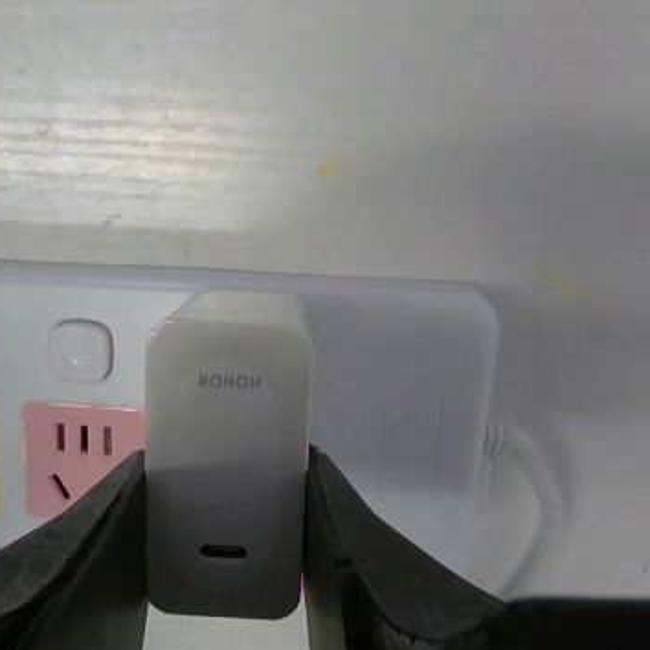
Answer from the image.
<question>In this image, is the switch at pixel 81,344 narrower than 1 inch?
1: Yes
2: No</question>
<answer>1</answer>
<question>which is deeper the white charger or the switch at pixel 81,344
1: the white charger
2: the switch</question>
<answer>2</answer>
